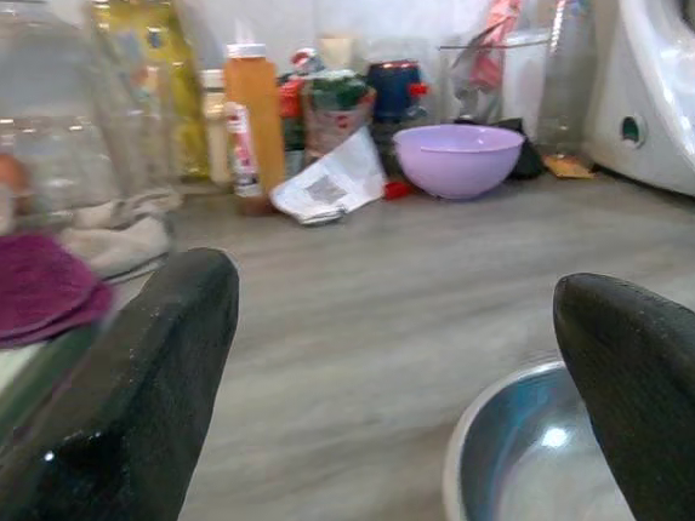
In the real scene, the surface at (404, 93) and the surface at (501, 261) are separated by 29 cm, point to point.
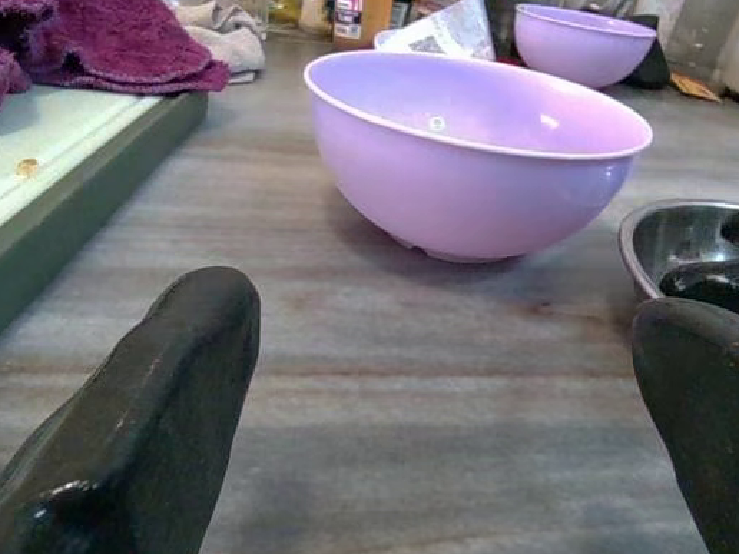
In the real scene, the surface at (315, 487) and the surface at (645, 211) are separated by 17 cm, point to point.
